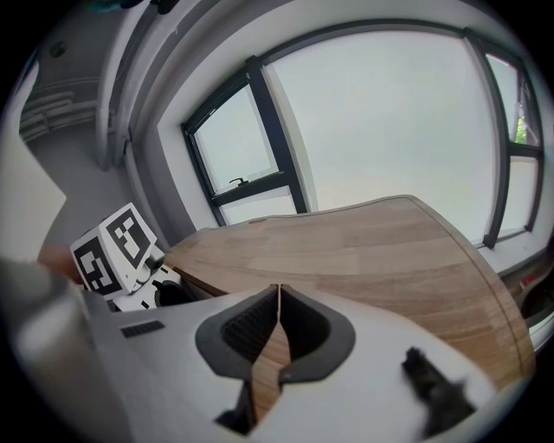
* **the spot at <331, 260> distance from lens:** 249 mm
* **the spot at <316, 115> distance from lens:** 667 mm
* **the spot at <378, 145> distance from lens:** 602 mm
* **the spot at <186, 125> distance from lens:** 980 mm
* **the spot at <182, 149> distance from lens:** 1008 mm
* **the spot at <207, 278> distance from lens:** 327 mm
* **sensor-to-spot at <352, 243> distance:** 271 mm
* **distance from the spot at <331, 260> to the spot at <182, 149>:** 1514 mm
